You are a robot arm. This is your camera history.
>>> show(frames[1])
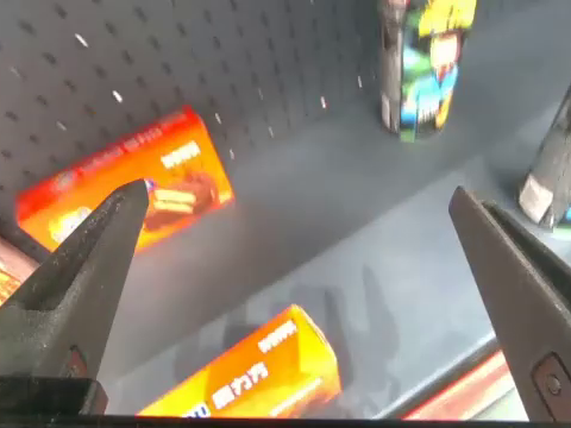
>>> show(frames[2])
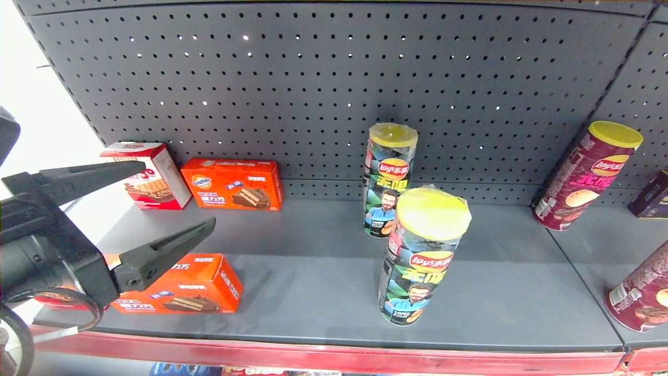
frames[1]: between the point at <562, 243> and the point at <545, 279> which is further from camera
point at <562, 243>
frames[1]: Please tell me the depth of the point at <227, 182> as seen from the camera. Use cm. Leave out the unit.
39.9
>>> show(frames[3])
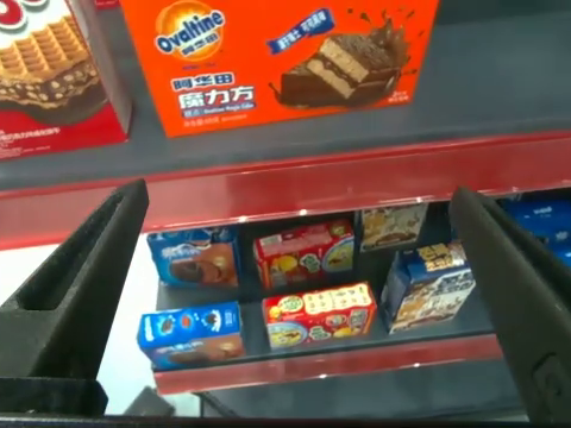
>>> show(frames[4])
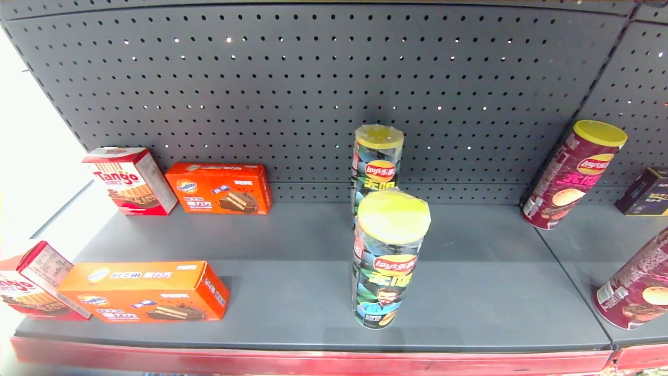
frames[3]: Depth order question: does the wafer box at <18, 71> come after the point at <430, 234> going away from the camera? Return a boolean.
false
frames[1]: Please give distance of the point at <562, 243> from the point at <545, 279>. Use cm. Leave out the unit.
30.5
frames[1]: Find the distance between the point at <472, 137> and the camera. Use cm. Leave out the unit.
42.0
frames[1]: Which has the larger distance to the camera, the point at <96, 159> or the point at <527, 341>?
point at <96, 159>
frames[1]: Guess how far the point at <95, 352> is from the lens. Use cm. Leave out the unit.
8.6
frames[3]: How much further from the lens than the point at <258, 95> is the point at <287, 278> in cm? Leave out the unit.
38.0
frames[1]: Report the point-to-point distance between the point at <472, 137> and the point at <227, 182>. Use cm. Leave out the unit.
26.2
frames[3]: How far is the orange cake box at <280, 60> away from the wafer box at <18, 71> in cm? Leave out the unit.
15.3
